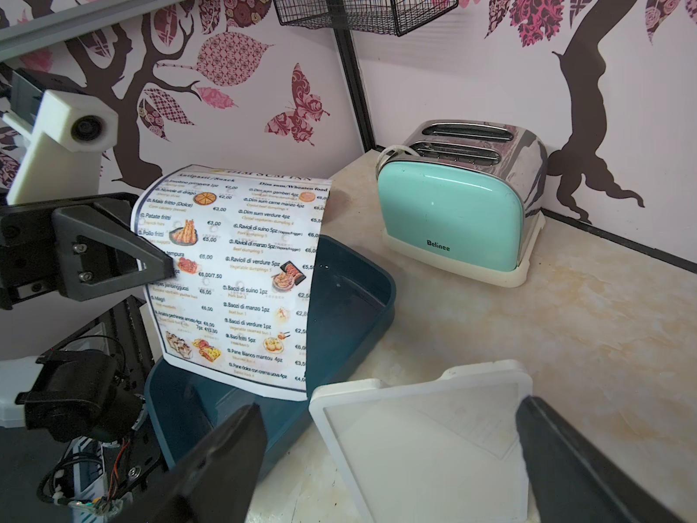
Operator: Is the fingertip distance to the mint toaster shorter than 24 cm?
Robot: Nope
